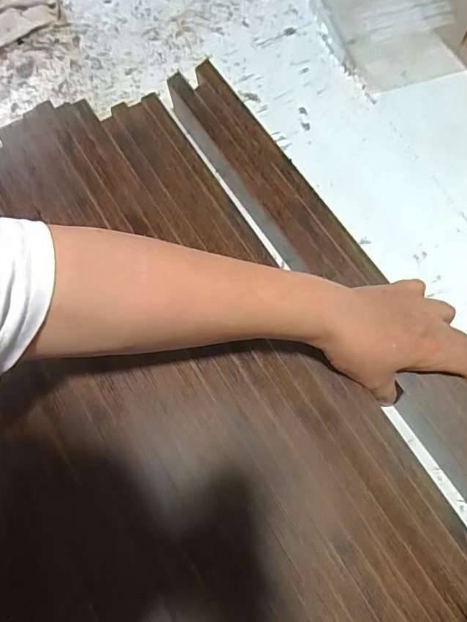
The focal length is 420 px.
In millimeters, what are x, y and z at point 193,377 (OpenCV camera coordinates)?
(-34, 59, 328)

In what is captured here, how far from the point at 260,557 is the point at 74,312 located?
0.205 meters

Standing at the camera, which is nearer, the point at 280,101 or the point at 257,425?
the point at 257,425

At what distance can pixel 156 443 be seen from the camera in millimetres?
302

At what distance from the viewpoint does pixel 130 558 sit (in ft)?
0.848

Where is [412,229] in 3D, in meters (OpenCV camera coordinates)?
(0.166, -0.061, 0.469)

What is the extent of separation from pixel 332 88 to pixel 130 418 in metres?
0.433

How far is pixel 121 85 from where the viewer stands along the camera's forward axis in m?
0.542

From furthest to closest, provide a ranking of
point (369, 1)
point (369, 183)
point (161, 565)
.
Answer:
point (369, 1)
point (369, 183)
point (161, 565)

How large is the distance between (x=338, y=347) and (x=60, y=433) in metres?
0.215

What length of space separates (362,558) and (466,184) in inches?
15.19

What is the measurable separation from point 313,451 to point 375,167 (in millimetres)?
319

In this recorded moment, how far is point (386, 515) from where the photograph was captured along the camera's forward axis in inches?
11.45

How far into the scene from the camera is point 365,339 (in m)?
0.304

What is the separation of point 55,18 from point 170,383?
1.643ft

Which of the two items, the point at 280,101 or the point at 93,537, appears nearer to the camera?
the point at 93,537

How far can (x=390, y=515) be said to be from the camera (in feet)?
0.956

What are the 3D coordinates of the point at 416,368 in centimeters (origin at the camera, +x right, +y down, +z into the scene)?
(13.0, 5.2, 32.8)

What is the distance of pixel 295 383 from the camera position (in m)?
0.334

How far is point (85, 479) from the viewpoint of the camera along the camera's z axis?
287 millimetres

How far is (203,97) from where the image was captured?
475 mm

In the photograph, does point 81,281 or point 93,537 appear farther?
point 93,537

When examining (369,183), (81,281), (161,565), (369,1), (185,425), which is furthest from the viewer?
(369,1)
